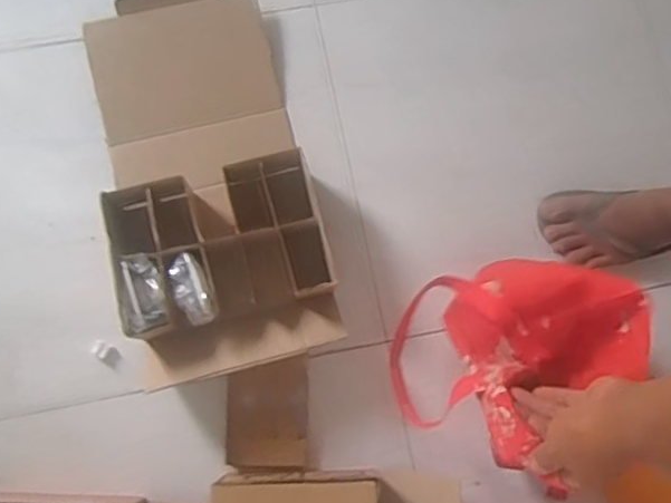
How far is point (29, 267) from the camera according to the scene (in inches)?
32.91

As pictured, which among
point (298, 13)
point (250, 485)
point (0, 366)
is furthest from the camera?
point (298, 13)

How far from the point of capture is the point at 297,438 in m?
0.83

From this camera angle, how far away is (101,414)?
83.2 cm

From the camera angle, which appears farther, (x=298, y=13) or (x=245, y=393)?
(x=298, y=13)

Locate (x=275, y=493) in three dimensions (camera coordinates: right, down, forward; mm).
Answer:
(-66, 264, 740)

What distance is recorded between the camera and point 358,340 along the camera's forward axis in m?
0.86

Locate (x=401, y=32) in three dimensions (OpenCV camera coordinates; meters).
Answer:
(0.098, -0.326, 0.943)

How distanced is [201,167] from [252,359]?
0.919ft

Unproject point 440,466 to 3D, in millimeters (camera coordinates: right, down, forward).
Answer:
(133, 270, 850)

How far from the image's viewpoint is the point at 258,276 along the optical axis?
33.73 inches

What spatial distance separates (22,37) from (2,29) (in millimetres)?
28

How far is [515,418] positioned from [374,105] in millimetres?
492

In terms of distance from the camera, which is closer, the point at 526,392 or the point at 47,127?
the point at 526,392

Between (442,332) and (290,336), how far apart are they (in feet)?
0.68

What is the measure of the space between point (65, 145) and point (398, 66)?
0.48 meters

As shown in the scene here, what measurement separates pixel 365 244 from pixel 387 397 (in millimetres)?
203

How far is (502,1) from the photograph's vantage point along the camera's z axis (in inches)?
37.61

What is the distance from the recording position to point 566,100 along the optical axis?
0.95 meters

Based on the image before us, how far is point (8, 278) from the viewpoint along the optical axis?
829 mm

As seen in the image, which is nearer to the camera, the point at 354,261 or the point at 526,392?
the point at 526,392

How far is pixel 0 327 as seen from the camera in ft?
2.70

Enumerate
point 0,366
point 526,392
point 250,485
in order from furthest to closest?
point 0,366 > point 250,485 > point 526,392
